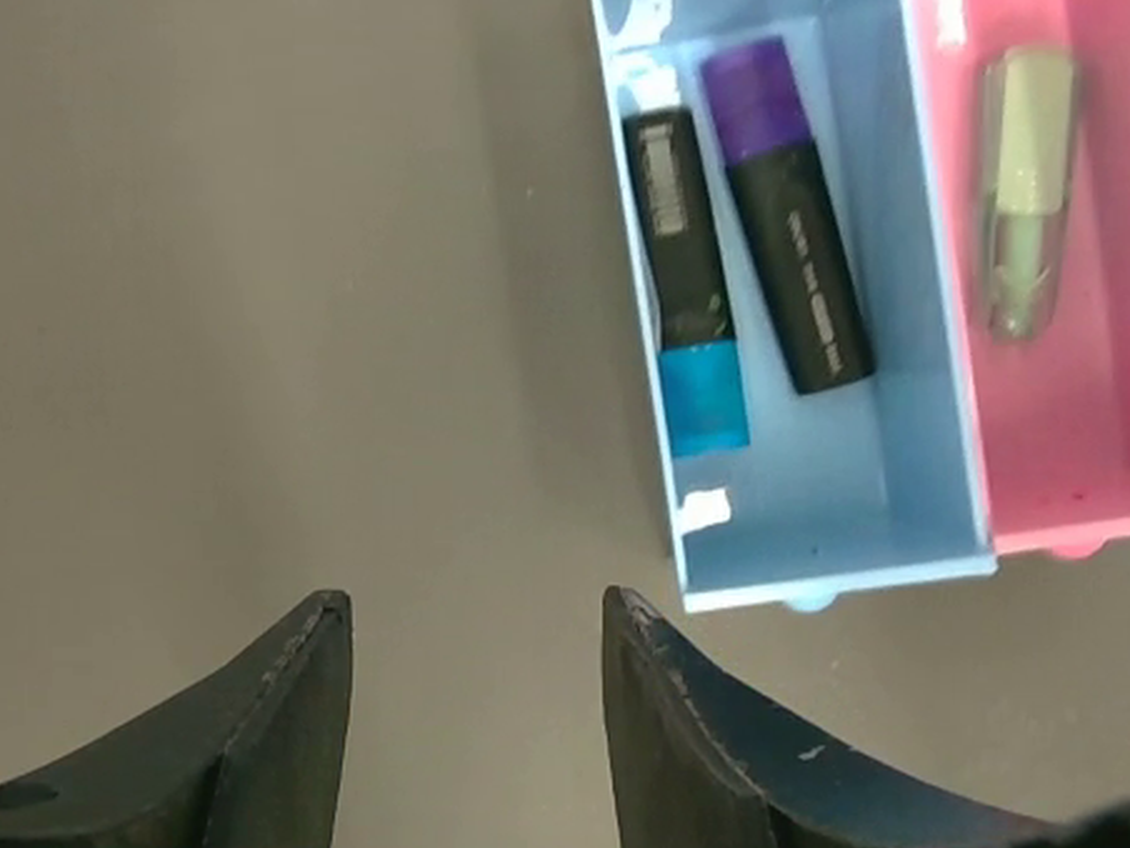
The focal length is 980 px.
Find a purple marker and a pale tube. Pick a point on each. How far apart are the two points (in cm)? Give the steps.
Purple marker: pixel (791, 223), depth ≈ 28.5 cm
Pale tube: pixel (1026, 186), depth ≈ 28.3 cm
Offset across the image ≈ 6.9 cm
Depth offset = 28.5 - 28.3 = 0.2 cm
Distance = √(offset across the image² + depth offset²) = √(6.9² + 0.2²) = 6.9 cm
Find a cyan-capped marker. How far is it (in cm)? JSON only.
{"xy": [683, 286], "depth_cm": 29.1}
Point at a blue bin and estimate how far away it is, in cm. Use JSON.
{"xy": [853, 474], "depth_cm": 30.2}
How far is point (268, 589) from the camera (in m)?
0.325
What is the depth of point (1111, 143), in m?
0.280
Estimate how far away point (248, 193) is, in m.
0.319
